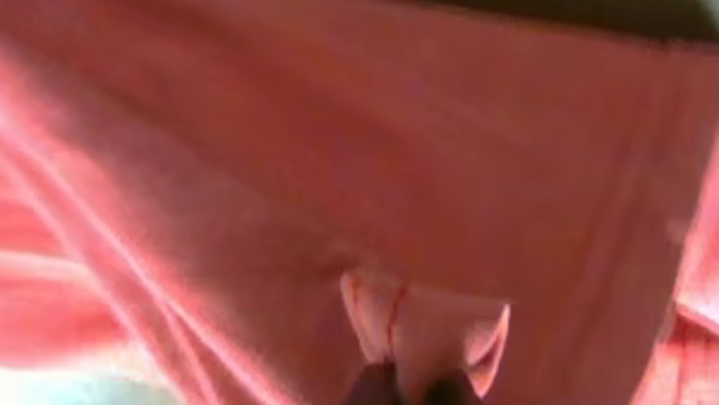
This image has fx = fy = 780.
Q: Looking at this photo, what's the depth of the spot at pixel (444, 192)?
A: 8.7 inches
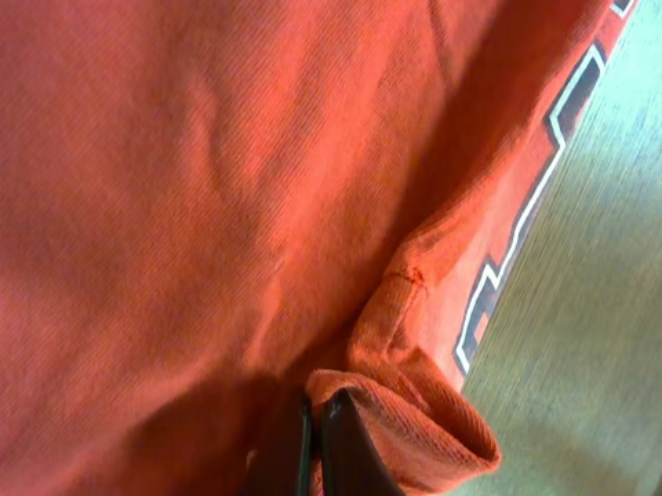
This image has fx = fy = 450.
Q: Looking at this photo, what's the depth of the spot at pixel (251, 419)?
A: 4.2 inches
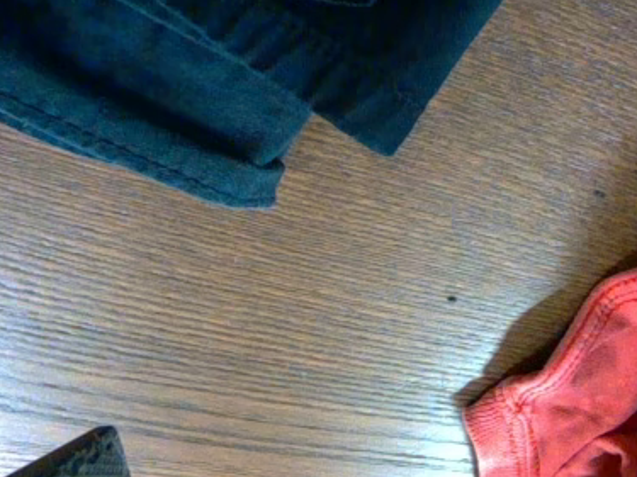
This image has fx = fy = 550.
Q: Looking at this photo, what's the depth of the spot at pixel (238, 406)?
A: 6.8 inches
